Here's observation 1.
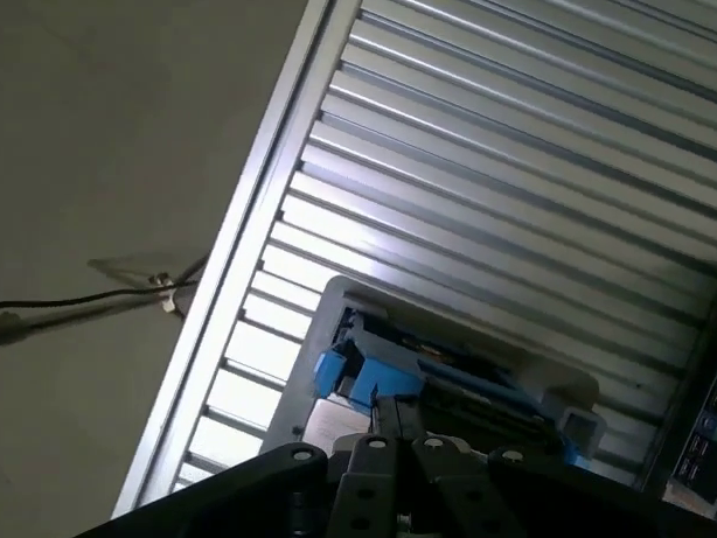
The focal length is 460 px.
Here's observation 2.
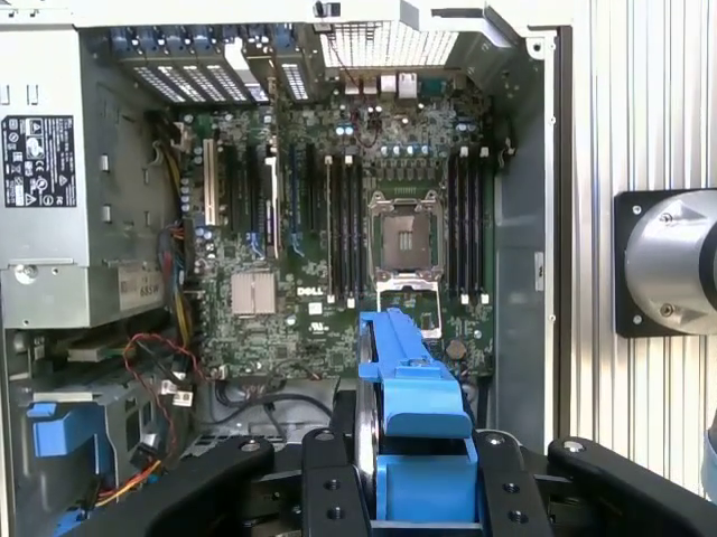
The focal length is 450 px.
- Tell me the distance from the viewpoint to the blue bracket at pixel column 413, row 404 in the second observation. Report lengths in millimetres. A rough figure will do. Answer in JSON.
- {"estimate_mm": 103}
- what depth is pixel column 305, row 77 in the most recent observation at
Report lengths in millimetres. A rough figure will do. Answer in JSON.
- {"estimate_mm": 395}
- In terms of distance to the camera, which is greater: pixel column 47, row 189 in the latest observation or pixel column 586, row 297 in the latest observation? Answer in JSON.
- {"estimate": "pixel column 586, row 297 in the latest observation"}
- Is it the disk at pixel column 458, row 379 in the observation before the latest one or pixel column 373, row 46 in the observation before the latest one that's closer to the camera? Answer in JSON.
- {"estimate": "disk at pixel column 458, row 379 in the observation before the latest one"}
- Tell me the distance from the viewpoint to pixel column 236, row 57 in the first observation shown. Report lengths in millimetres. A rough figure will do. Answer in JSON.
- {"estimate_mm": 1129}
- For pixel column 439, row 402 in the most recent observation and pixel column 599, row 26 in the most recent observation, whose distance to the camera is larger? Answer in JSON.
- {"estimate": "pixel column 599, row 26 in the most recent observation"}
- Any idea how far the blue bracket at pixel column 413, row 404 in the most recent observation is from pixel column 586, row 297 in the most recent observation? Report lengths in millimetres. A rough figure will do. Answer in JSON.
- {"estimate_mm": 472}
